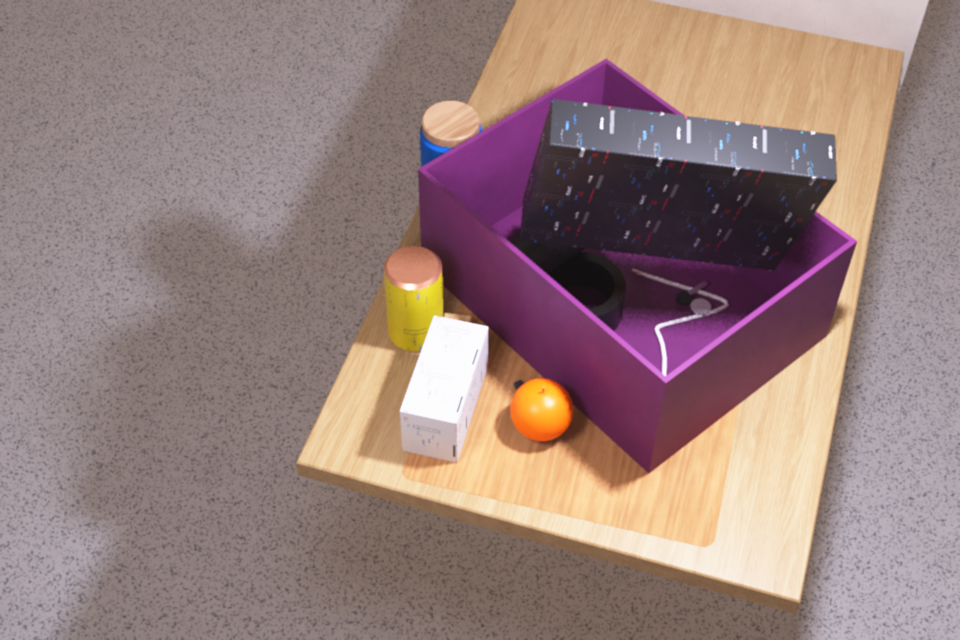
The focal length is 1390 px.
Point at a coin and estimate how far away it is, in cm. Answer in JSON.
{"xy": [700, 306], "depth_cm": 168.0}
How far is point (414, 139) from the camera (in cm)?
275.0
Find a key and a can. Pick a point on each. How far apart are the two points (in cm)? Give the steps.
Key: at (687, 295), depth ≈ 169.1 cm
Can: at (412, 295), depth ≈ 156.1 cm
Offset in the image plane ≈ 32.8 cm
Depth offset = 169.1 - 156.1 = 13.0 cm
Total distance = sqrt(offset in the image plane^2 + depth offset^2) = sqrt(32.8^2 + 13.0^2) = 35.3 cm
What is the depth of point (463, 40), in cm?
294.0
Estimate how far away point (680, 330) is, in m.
1.666
